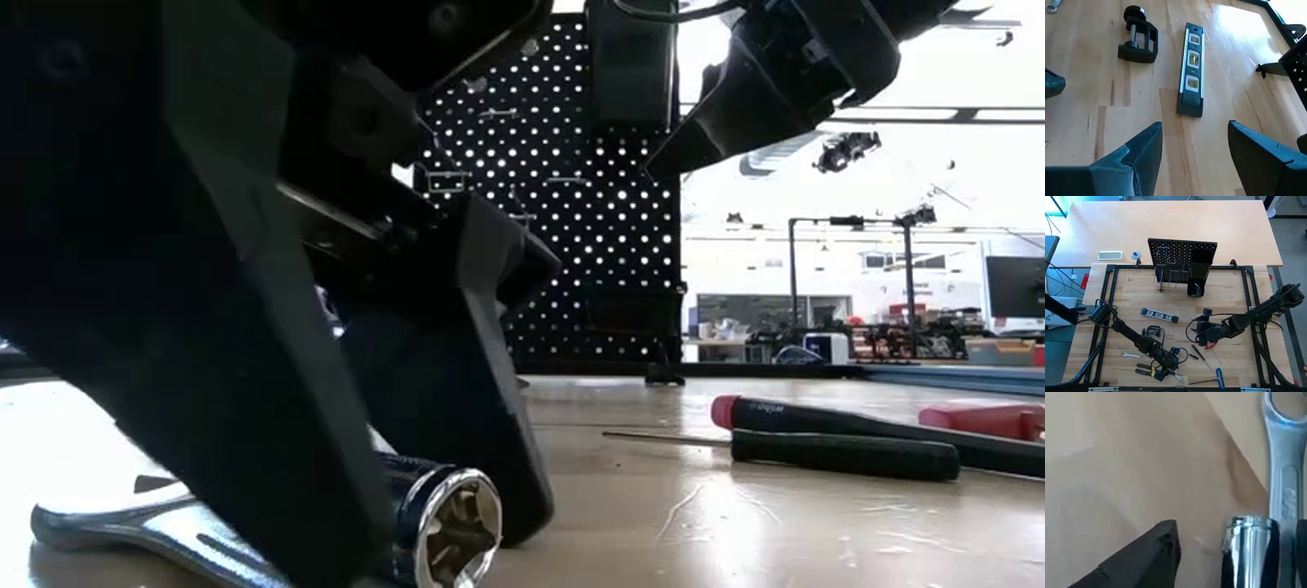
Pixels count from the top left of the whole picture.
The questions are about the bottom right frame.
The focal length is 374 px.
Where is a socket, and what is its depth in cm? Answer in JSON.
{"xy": [1251, 567], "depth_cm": 9.8}
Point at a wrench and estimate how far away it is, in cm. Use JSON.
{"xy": [1285, 470], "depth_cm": 12.5}
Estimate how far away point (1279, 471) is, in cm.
12.5
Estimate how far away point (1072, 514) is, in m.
0.11
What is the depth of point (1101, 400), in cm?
12.7
